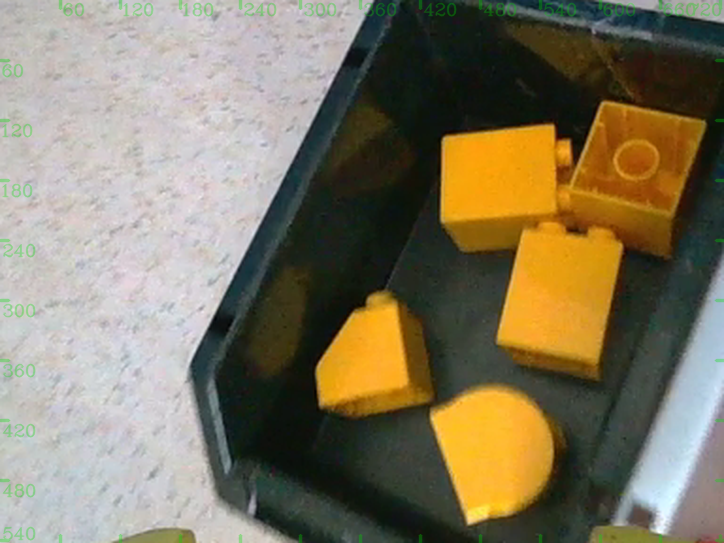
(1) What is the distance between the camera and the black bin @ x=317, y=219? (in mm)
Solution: 227 mm.
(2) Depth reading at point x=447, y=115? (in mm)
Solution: 277 mm.
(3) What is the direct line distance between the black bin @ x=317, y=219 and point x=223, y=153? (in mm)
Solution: 125 mm.
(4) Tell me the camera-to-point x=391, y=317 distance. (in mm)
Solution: 243 mm.
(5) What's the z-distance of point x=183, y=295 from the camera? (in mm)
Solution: 319 mm.
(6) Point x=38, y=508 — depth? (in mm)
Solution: 312 mm.
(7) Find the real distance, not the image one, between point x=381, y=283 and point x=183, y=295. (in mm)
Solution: 94 mm.
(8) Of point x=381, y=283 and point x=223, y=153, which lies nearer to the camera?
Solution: Point x=381, y=283.
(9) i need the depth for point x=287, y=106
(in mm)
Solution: 330 mm.
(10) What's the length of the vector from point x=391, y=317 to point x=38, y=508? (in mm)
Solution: 183 mm.
